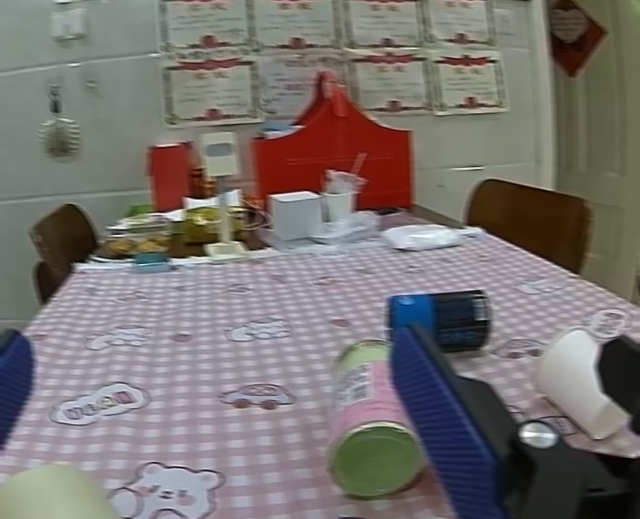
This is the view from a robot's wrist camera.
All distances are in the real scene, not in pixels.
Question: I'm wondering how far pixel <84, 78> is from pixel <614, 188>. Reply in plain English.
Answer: They're about 233 cm apart.

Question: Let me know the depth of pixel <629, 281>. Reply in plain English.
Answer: Around 214 cm.

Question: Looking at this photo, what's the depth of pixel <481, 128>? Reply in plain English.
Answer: It's 154 cm away.

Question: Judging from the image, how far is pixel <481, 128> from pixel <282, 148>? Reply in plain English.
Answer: Straight line: 73 cm.

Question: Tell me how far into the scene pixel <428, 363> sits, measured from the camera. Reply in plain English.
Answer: Its depth is about 10 cm.

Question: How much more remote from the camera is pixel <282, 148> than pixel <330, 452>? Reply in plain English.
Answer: Approximately 90 cm.

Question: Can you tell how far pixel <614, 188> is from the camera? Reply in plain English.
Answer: 214 cm, roughly.

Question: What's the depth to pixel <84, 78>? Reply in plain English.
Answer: Pixel <84, 78> sits about 123 cm away.

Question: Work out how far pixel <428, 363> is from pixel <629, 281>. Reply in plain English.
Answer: Straight line: 257 cm.

